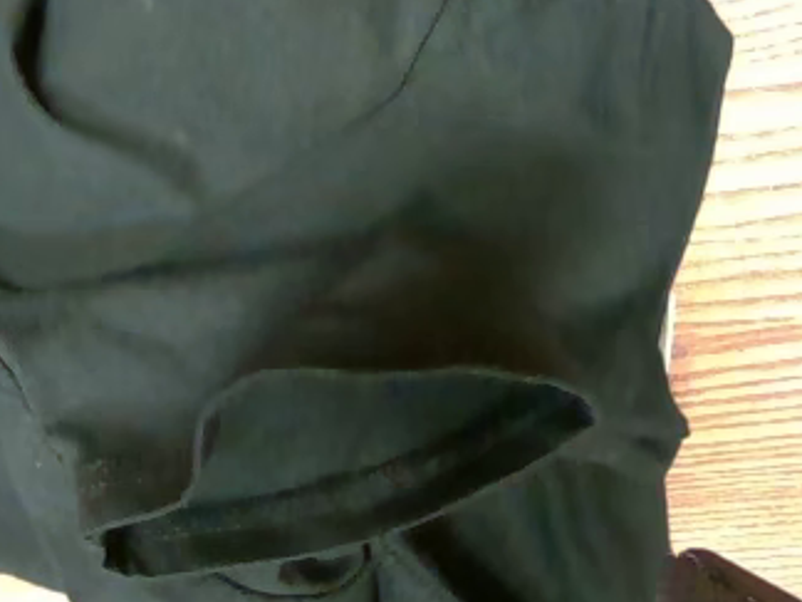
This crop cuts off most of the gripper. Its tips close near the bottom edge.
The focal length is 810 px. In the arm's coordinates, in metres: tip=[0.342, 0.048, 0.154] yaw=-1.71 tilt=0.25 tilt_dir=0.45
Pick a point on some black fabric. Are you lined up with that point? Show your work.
Black fabric: pixel (105, 263)
Where the gripper would land: (368, 300)
Error right in the picture ≈ -0.087 m
Error up in the picture ≈ 0.008 m
Picture right, in the arm's axes = (cos(yaw), sin(yaw)) = (cos(-1.71), sin(-1.71)) = (-0.139, -0.990)
Picture up, in the arm's axes = (-sin(yaw), cos(yaw)) = (0.990, -0.139)
Move = error right × picture right + error up × picture up = -0.087 × (-0.139, -0.990) + 0.008 × (0.990, -0.139) = (0.020, 0.085) m
Goal = tip + move = (0.342, 0.048) + (0.020, 0.085) = (0.362, 0.133) m
Length of the move = √(0.020² + 0.085²) = 0.087 m
Lined up (within 0.02 m)? 0.087 ≥ 0.02, so no
